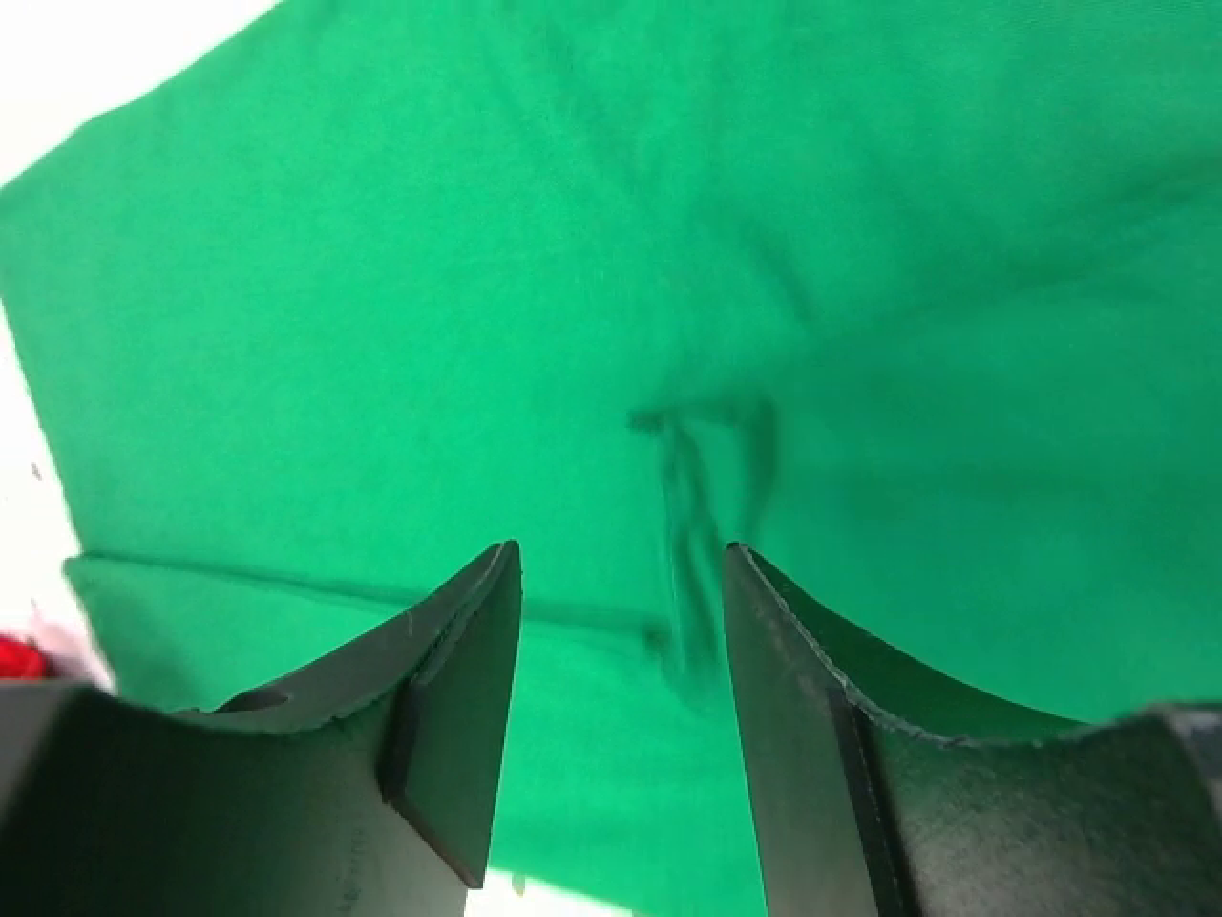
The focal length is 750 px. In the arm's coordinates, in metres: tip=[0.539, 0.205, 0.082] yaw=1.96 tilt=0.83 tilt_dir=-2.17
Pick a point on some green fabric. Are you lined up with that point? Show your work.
Green fabric: pixel (634, 285)
Spot straight below the gripper: (743, 494)
Offset right in the picture ≈ -0.033 m
Offset up in the picture ≈ 0.055 m
Picture right, in the arm's axes = (cos(yaw), sin(yaw)) = (cos(1.96), sin(1.96)) = (-0.379, 0.925)
Picture up, in the arm's axes = (-sin(yaw), cos(yaw)) = (-0.925, -0.379)
Move = offset right × picture right + offset up × picture up = -0.033 × (-0.379, 0.925) + 0.055 × (-0.925, -0.379) = (-0.038, -0.051) m
Goal = tip + move = (0.539, 0.205) + (-0.038, -0.051) = (0.501, 0.154) m
Length of the move = √((-0.038)² + (-0.051)²) = 0.064 m
Lined up (within 0.02 m)? 0.064 ≥ 0.02, so no
